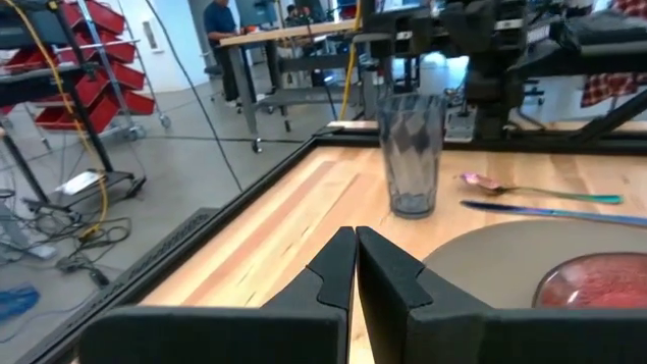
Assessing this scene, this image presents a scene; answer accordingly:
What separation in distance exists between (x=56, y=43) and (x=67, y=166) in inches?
53.22

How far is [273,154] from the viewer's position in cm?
298.4

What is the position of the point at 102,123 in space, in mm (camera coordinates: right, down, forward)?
(-2371, -622, 3531)

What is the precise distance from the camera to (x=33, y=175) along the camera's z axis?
2360 millimetres

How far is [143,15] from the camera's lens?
15.507 ft

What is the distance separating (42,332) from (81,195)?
1.401 m

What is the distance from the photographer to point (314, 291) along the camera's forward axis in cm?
6.4

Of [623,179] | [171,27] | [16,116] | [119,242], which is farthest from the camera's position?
[171,27]

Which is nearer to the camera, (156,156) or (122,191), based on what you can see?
(122,191)

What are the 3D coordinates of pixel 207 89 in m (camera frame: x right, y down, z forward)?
(-1.857, -1.481, 5.284)

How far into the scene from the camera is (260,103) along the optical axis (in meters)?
3.258

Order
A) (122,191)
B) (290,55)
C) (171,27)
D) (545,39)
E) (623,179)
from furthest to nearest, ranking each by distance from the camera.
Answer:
1. (171,27)
2. (290,55)
3. (122,191)
4. (545,39)
5. (623,179)

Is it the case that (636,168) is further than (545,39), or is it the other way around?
(545,39)

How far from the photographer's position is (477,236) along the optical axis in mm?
400

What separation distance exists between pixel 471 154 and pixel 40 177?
357.6 centimetres

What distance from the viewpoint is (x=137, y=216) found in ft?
7.607

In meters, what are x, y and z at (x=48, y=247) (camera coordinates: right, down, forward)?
(-1.761, 0.418, 2.100)

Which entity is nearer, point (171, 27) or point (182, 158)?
point (182, 158)

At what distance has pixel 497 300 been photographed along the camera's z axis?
313 millimetres

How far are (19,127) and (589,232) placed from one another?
531.1cm

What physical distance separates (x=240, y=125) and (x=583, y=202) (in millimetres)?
3705

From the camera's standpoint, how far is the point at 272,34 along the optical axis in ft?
8.505

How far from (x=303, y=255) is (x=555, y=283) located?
0.266 meters
